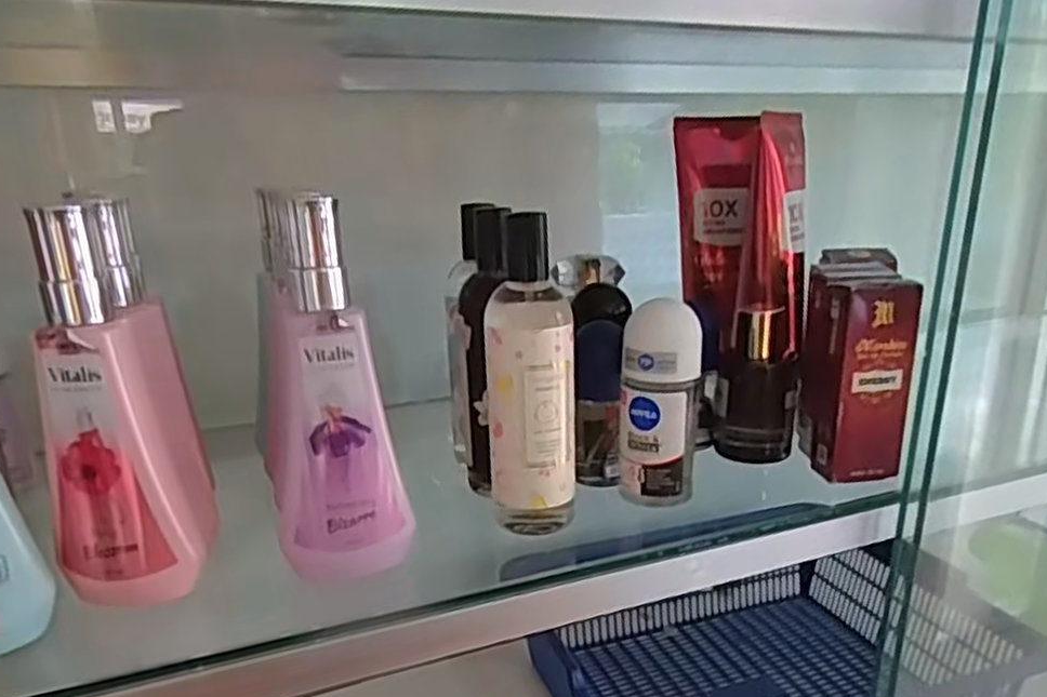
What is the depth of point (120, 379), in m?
0.30
